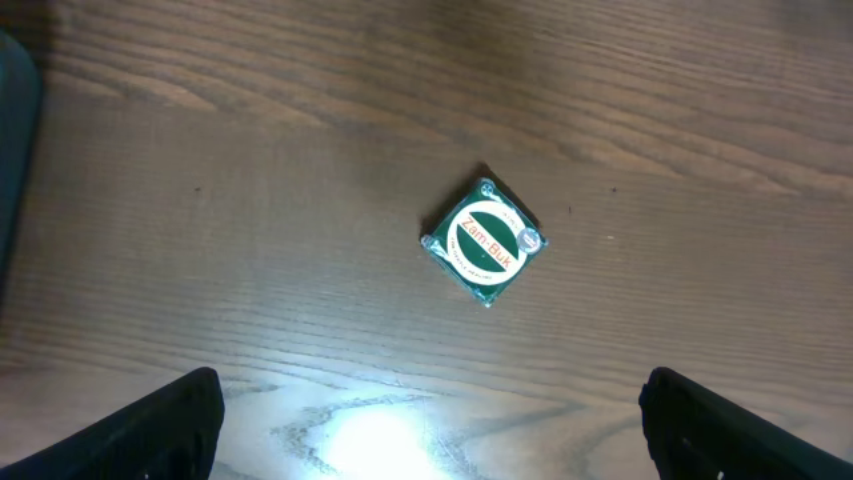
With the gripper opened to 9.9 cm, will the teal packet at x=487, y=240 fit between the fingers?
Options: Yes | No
Yes
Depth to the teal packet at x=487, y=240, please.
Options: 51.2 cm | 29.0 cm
29.0 cm
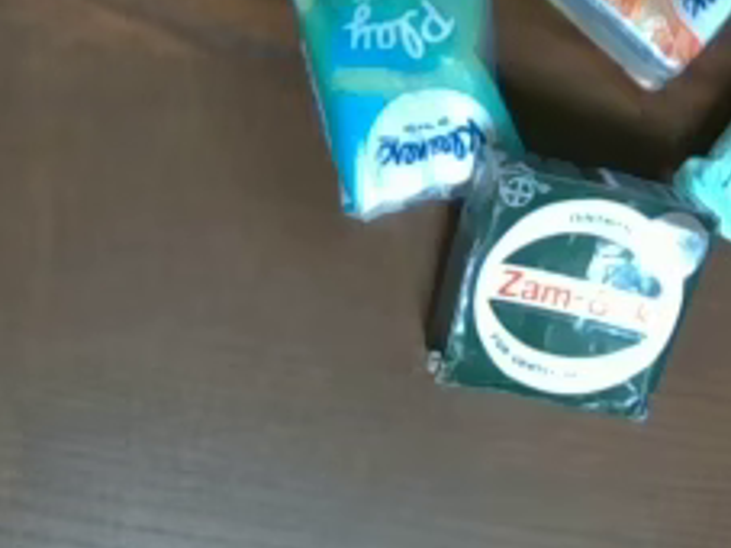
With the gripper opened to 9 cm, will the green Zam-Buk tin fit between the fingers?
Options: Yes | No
Yes
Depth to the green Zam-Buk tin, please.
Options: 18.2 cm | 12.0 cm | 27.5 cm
27.5 cm
